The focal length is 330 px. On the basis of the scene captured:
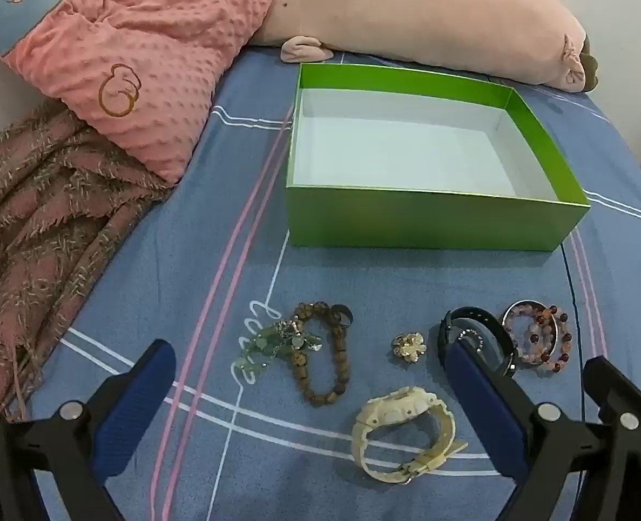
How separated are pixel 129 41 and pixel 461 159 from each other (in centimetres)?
41.0

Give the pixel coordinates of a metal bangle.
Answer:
(520,311)

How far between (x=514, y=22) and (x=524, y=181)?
31.8 centimetres

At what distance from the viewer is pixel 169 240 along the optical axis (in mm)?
282

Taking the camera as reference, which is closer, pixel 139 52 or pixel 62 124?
pixel 62 124

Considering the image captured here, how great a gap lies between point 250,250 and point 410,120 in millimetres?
263

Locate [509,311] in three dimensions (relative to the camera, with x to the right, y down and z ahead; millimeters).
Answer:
(161, 44, 248)

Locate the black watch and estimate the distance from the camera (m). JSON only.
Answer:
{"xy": [470, 325], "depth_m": 0.247}

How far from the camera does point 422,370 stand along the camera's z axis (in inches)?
8.99

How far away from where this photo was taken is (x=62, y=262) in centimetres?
22.8

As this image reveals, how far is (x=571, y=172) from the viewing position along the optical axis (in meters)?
0.251

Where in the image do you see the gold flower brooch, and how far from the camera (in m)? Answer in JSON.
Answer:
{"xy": [408, 346], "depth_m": 0.225}

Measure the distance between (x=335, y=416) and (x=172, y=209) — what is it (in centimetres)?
23.5

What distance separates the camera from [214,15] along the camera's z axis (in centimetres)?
36.3

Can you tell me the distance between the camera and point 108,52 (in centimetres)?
22.4

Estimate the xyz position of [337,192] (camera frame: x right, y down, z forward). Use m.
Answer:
(0.012, -0.047, 0.226)

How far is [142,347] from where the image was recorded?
0.750ft

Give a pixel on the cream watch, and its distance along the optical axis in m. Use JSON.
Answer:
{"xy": [404, 435], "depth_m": 0.202}

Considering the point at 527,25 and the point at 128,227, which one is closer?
the point at 128,227

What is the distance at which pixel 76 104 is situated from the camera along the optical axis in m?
0.219

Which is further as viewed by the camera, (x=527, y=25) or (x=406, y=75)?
(x=527, y=25)

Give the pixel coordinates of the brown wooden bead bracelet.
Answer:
(323,354)
